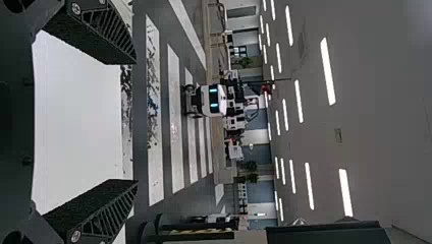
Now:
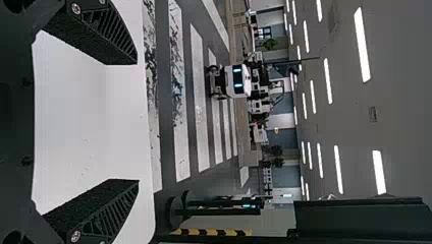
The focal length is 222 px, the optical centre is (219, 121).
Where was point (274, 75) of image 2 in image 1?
[249, 93]
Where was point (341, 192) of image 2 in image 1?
[312, 208]
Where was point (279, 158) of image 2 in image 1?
[254, 173]
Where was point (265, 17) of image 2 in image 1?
[241, 37]
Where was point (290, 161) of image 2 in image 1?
[265, 176]
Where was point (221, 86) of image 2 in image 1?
[197, 106]
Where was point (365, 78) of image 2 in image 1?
[331, 102]
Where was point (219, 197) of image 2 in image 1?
[194, 218]
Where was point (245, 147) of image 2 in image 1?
[220, 164]
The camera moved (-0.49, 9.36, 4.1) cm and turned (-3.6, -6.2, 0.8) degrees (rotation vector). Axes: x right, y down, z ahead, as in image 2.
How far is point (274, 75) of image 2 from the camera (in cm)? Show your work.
Same point in image 1: (249, 93)
Lens distortion: small
With the camera's turn undone = (249, 93) rotated by (3.6, 6.2, -0.8) degrees = (274, 77)
Shift in y = 77 - 75 = 2 px, too small to triangulate
Depth ~ 1295.3 cm
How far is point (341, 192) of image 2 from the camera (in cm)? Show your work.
Same point in image 1: (312, 208)
Lens distortion: small
With the camera's turn undone = (312, 208) rotated by (3.6, 6.2, -0.8) degrees = (340, 195)
Shift in y = 195 - 192 = 3 px, too small to triangulate
Depth ~ 566.3 cm
